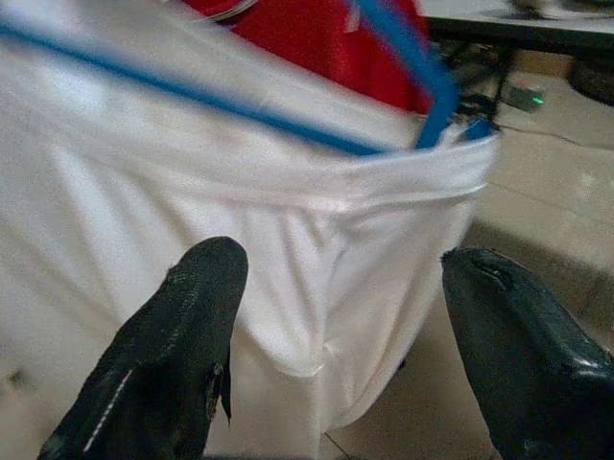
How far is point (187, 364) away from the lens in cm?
6.5

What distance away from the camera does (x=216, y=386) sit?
0.249 ft

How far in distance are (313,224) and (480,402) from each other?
0.102 m

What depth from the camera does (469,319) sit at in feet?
0.284

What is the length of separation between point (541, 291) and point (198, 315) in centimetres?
6.3

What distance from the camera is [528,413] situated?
0.067m

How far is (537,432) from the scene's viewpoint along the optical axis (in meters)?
0.066

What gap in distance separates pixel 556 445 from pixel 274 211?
0.130 meters

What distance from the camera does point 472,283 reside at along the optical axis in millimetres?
82

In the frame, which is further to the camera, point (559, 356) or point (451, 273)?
point (451, 273)

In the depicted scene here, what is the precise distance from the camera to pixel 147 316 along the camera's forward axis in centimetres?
6.5

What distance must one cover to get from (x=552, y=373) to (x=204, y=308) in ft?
0.195

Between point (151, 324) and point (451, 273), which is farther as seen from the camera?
point (451, 273)

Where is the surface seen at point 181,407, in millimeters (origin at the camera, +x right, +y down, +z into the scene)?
(-22, 30, 66)

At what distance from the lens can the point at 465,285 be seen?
0.086 meters

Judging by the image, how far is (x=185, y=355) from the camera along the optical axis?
0.210 feet

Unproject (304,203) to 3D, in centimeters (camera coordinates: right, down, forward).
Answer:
(-0.2, -1.2, 16.9)

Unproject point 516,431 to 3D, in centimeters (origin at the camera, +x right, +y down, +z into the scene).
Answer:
(3.9, 3.7, 7.0)

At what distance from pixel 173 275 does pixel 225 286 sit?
1.1 cm

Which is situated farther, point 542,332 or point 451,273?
point 451,273

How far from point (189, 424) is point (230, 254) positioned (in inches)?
1.46
